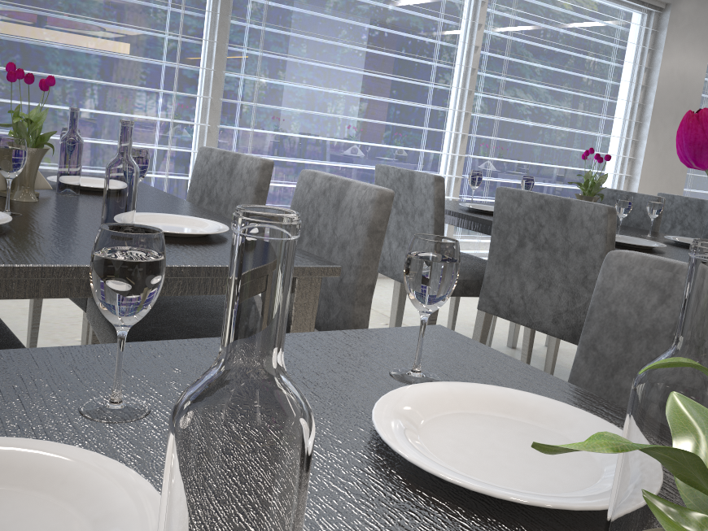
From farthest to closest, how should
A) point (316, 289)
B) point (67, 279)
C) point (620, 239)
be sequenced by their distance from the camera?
point (620, 239)
point (316, 289)
point (67, 279)

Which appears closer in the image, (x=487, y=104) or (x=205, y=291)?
(x=205, y=291)

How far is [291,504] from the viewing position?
248mm

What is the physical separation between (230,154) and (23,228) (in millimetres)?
882

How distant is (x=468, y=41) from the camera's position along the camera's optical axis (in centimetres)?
454

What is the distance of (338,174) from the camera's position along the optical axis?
4.27 meters

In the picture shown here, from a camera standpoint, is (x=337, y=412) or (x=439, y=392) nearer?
(x=337, y=412)

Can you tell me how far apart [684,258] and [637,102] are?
4.02 metres

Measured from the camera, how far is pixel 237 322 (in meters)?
0.24

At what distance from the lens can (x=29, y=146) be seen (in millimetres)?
1470

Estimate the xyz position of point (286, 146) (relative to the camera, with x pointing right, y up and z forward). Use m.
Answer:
(-0.38, 0.67, 4.03)

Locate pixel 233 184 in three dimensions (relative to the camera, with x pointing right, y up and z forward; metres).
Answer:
(-0.33, 0.22, 1.95)

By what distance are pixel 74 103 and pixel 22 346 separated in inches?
97.3

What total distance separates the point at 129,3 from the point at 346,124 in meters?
1.39

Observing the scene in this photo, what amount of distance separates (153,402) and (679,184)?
20.1 ft

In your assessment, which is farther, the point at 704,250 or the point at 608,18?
the point at 608,18

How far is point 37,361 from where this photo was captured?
0.62m

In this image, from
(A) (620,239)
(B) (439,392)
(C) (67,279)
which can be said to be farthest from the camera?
(A) (620,239)

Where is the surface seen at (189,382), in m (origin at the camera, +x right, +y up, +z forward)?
(-0.14, -0.10, 0.62)

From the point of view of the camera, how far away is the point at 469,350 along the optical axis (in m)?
0.83

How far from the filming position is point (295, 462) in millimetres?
246

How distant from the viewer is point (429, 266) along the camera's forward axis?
666 millimetres

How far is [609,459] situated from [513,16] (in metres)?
4.50
